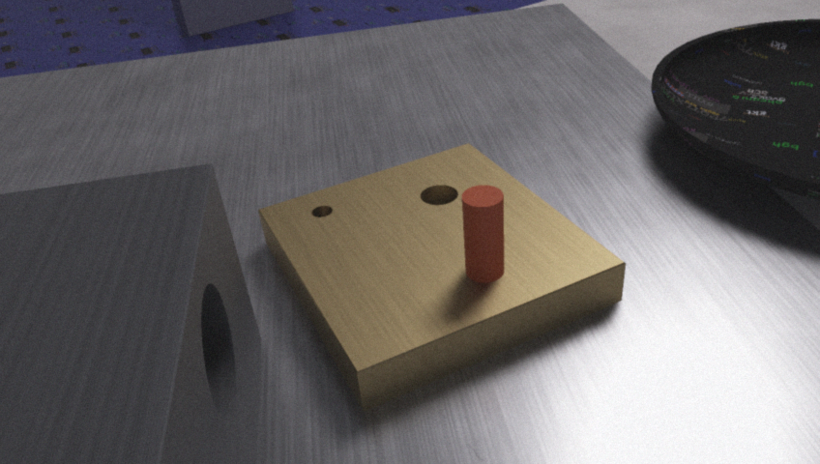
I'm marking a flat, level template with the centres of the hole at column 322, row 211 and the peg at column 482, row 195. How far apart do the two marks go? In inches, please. 3 in
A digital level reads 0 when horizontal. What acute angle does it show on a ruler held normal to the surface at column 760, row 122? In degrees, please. 90°
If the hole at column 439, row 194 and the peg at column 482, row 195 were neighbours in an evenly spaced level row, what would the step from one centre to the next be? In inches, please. 2 in
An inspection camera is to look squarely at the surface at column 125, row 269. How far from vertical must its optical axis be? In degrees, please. 0°
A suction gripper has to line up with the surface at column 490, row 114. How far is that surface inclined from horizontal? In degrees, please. 0°
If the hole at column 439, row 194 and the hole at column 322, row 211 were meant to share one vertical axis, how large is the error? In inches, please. 2 in
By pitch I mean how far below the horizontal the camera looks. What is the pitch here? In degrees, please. 34°
